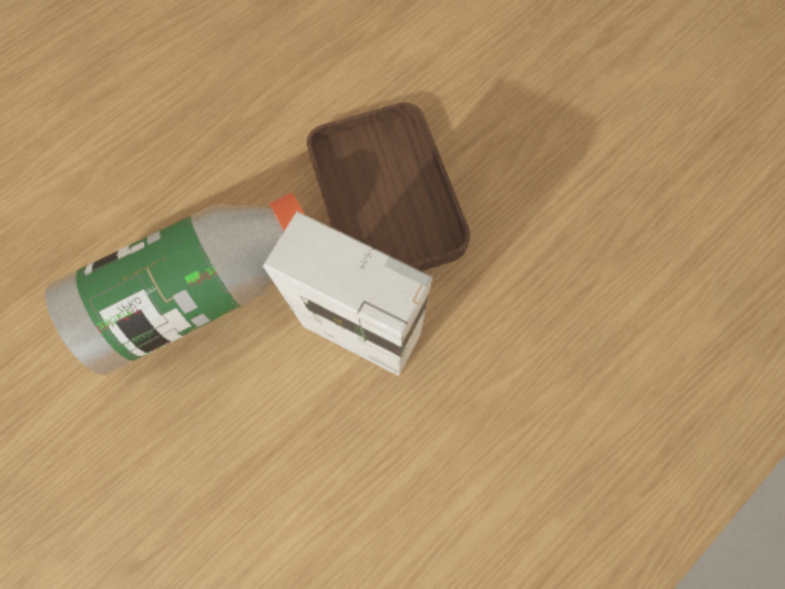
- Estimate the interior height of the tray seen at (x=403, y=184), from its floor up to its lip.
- 0.4 in
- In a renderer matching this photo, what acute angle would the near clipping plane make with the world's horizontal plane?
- 17 degrees
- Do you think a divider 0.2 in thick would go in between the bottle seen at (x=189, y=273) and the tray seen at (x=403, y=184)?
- yes
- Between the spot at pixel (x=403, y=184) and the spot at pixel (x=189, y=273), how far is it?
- 5.3 in
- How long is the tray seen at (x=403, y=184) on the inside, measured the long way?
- 3.8 in
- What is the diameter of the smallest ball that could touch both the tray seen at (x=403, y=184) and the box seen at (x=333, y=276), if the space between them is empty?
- 0.4 in
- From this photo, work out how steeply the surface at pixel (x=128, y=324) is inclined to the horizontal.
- 44 degrees
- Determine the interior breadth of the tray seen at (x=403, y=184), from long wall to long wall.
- 2.7 in
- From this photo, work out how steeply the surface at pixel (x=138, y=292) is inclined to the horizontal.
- 19 degrees
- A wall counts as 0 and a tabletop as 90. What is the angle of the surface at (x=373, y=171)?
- 90 degrees
